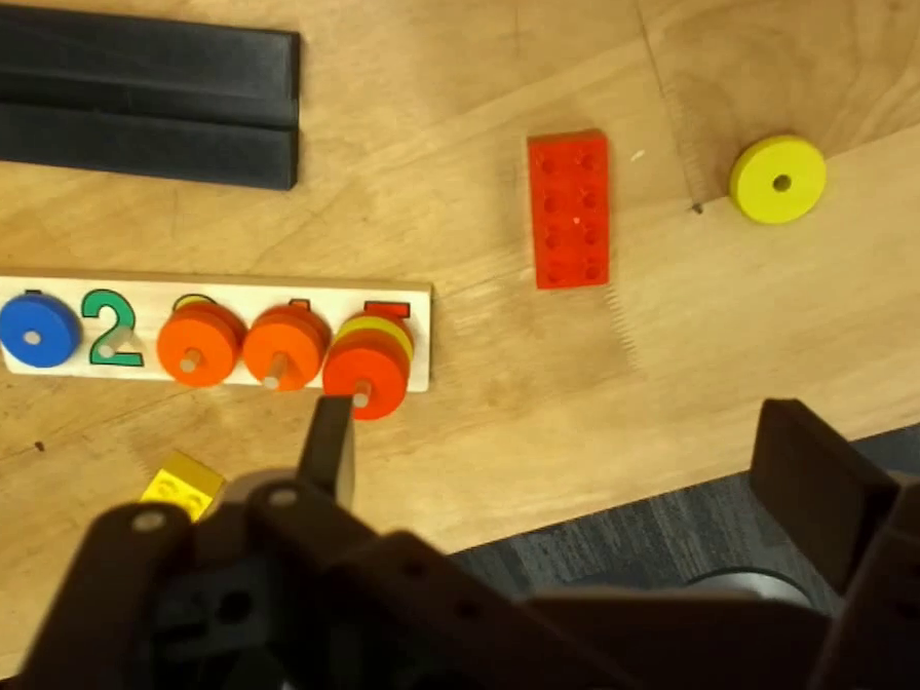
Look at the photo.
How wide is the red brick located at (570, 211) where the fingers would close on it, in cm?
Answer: Roughly 3.2 cm.
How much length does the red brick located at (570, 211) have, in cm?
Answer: Estimated 6.5 cm.
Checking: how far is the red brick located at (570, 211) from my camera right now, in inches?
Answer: 12.3 in.
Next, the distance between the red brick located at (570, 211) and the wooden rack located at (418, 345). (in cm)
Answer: I'd say 9.4 cm.
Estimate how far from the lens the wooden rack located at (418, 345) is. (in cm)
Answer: Around 35.2 cm.
